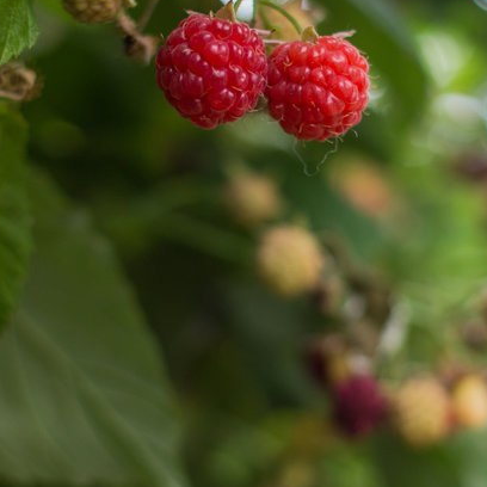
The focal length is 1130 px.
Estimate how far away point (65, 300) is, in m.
0.242
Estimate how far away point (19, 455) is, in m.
0.244
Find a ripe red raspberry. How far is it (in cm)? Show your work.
Position in the image: (213, 68)
Edges: (199, 124), (226, 8)
Apparent size = sqrt((226 - 199)**2 + (124 - 8)**2) = 119 px
Real size ~ 1.8 cm
Distance from the camera = focal length * real size / apparent size = 1130 * 1.8 / 119 = 17.1 cm
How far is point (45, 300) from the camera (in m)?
0.242
